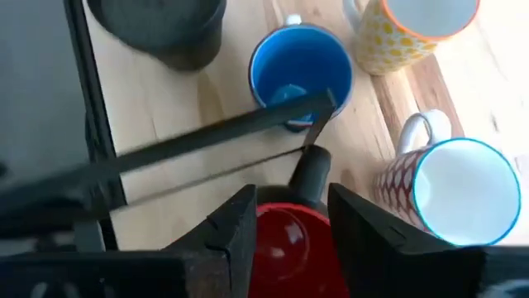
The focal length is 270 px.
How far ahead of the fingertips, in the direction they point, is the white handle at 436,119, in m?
0.125 metres.
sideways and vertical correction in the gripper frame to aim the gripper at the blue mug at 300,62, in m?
0.019 metres right and 0.043 metres up.
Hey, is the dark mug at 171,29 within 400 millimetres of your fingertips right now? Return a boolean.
True
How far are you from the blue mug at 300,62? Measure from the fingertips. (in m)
0.187 metres.
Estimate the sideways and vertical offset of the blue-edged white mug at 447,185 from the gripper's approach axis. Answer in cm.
13.0 centimetres right and 4.6 centimetres down.
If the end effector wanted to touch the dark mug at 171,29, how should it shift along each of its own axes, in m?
0.097 metres left, 0.072 metres up and 0.159 metres forward.
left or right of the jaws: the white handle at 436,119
Right.
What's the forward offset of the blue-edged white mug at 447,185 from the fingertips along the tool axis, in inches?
3.7 inches.
